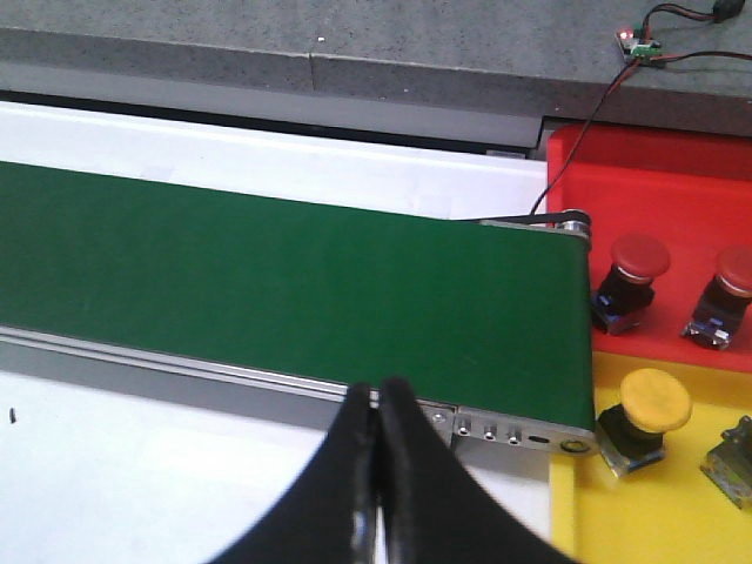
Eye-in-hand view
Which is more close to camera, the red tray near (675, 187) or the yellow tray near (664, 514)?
The yellow tray.
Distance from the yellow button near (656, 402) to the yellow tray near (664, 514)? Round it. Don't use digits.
Three inches.
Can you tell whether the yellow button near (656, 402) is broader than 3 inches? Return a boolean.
False
